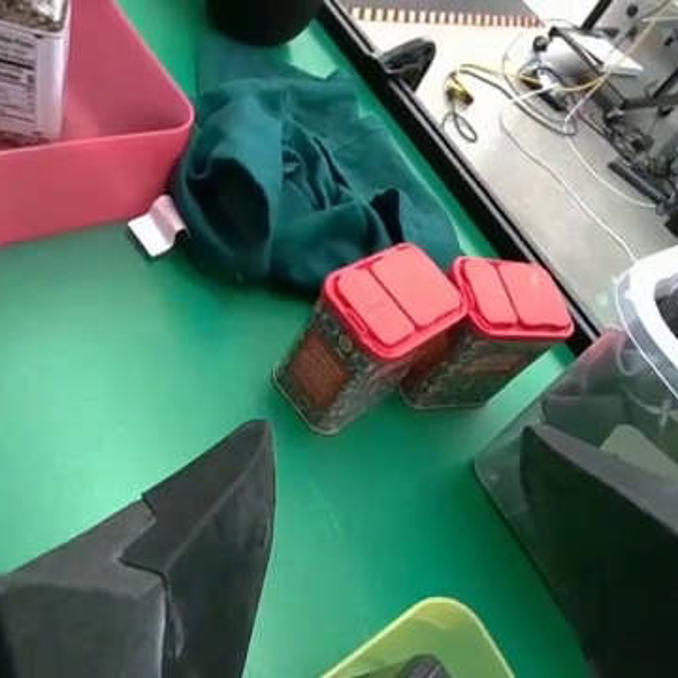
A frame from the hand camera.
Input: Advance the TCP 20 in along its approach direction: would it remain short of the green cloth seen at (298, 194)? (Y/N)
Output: N
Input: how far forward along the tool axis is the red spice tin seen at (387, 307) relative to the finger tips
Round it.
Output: 16 cm from the fingertips.
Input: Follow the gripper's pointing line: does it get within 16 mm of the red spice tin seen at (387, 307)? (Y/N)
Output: N
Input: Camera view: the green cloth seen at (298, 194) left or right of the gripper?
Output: Left, that's it.
